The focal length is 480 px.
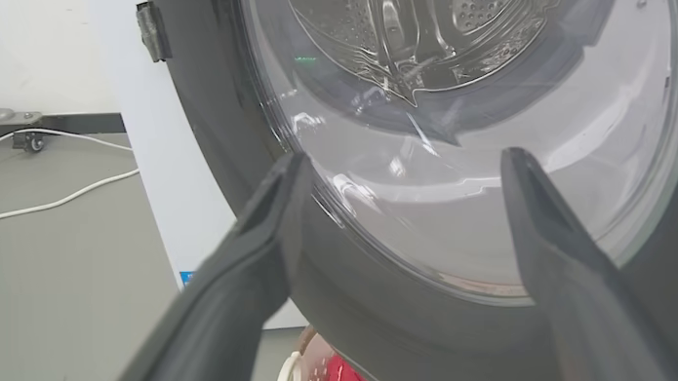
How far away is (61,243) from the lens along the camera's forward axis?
0.913 m

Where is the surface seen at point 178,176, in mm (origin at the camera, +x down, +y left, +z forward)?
(-16, 162, 529)

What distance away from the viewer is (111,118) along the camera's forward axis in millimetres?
1171

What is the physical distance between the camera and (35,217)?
978 mm

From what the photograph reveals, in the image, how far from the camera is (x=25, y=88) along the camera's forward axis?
1131 millimetres

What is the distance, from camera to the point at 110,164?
110.0 centimetres

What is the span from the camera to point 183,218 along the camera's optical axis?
56.5cm

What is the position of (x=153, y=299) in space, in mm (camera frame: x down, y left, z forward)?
(157, 267, 782)

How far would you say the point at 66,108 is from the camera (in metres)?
1.163

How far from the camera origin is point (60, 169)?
1098mm

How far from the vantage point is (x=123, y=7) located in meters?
0.418

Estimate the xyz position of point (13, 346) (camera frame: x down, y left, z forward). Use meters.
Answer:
(0.208, 0.437, 0.749)
